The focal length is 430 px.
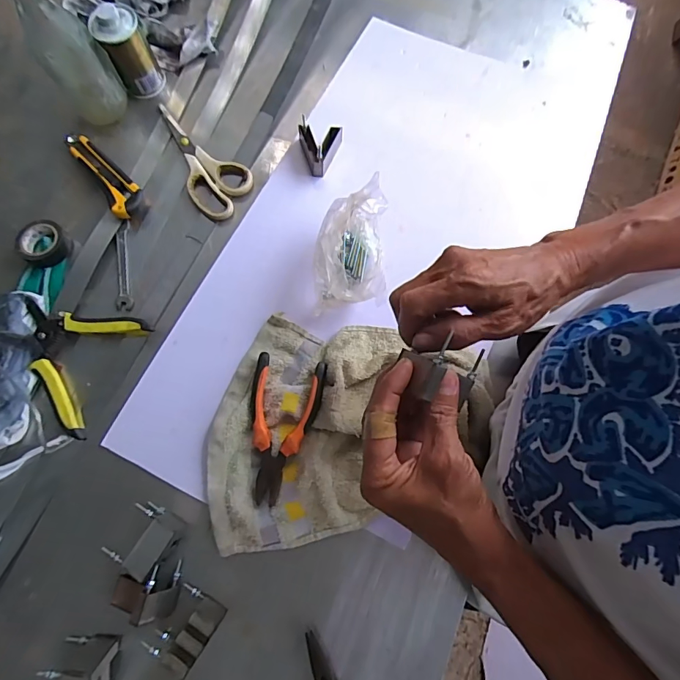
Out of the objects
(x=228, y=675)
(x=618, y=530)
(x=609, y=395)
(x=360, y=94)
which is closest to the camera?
(x=618, y=530)

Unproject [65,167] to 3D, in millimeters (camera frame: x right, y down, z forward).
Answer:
(-338, -213, 535)

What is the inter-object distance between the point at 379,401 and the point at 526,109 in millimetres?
484

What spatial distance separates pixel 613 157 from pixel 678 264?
4.614 ft

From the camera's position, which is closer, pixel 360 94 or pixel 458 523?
pixel 458 523

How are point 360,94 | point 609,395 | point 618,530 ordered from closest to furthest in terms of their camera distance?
point 618,530 → point 609,395 → point 360,94

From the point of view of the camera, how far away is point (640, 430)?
24.8 centimetres

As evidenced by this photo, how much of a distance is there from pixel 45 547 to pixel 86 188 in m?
0.41

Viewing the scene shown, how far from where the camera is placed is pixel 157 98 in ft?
1.97

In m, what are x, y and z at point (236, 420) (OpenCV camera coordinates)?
(-0.109, 0.084, 0.455)

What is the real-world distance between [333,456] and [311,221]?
0.927 feet

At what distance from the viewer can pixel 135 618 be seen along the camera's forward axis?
39.1cm

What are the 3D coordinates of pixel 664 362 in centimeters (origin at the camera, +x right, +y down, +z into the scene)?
(18.3, 1.3, 24.6)

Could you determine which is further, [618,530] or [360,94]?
[360,94]

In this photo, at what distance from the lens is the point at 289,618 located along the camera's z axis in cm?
43.9

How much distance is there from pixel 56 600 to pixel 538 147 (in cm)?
75.0

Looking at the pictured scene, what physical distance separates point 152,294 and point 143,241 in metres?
0.07

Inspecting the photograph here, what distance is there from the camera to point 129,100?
0.59 meters

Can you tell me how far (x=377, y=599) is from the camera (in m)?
0.44

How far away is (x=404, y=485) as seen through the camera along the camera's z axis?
281 millimetres

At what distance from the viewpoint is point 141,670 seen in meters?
0.42

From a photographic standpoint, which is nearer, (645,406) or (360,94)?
(645,406)

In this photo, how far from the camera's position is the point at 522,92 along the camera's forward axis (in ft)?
1.87
